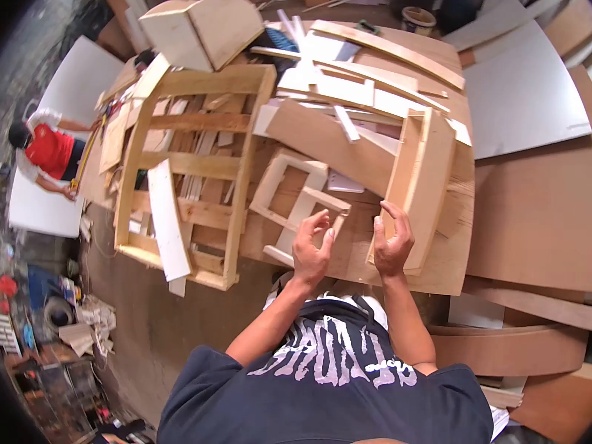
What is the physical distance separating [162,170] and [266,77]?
20.28 inches

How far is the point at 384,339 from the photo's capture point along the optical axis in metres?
0.407

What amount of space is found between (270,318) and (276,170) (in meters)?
0.440

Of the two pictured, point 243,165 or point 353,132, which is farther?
point 243,165

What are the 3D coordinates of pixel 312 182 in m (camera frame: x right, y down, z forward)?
(0.052, -0.128, 0.722)

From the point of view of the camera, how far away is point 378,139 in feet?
1.999

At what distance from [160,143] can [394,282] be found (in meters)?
1.049

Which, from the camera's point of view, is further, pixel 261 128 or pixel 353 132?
pixel 261 128

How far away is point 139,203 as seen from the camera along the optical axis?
2.696 feet

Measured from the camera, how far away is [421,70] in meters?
0.717

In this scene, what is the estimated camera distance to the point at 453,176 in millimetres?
625

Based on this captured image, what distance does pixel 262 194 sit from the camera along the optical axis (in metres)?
0.669

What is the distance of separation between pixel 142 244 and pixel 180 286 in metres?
0.252

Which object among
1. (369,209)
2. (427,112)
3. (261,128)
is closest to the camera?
(427,112)

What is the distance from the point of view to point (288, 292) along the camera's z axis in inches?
17.27

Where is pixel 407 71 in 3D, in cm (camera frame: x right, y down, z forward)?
(46.5, -64.1, 72.3)

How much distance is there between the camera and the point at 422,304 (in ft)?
3.828

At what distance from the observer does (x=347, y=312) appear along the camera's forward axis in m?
0.494

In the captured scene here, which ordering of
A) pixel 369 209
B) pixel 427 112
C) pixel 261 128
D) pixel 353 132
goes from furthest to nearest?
1. pixel 369 209
2. pixel 261 128
3. pixel 353 132
4. pixel 427 112

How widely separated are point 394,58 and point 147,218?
50.48 inches

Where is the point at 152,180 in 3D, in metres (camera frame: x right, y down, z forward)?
(-0.559, -0.152, 0.745)

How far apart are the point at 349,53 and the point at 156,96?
2.737ft

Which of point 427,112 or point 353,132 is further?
point 353,132
